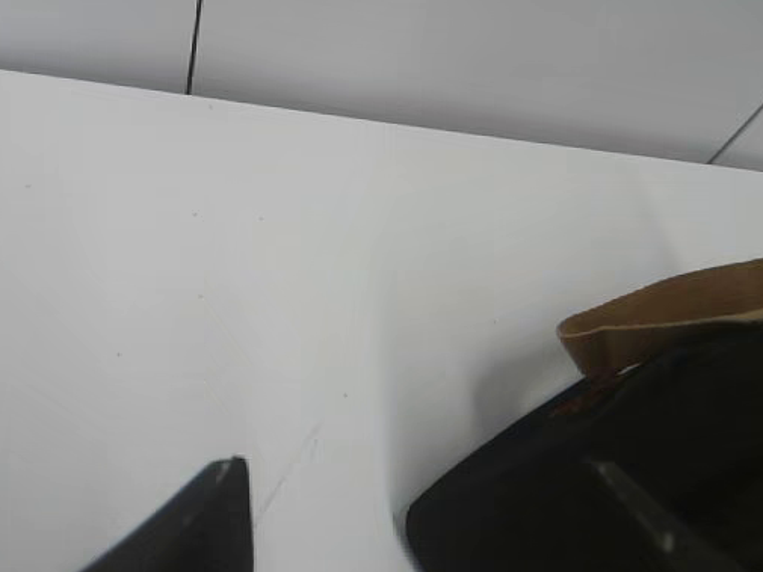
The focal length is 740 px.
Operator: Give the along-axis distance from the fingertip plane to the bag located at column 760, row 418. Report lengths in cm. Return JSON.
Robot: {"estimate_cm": 5.1}
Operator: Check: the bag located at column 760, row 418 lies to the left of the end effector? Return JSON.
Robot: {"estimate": false}
